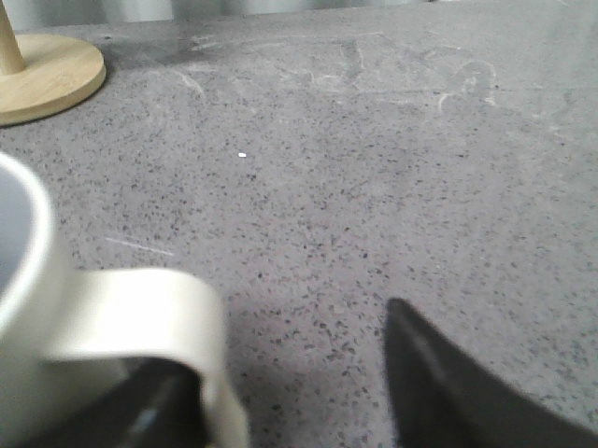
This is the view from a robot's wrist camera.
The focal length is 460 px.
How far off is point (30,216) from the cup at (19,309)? 1.2 inches
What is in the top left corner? A round wooden base with a post.
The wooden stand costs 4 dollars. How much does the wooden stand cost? The wooden stand costs 4 dollars.
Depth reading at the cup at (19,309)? 2.7 inches
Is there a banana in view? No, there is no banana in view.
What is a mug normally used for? It is normally used for holding drinks such as coffee or tea.
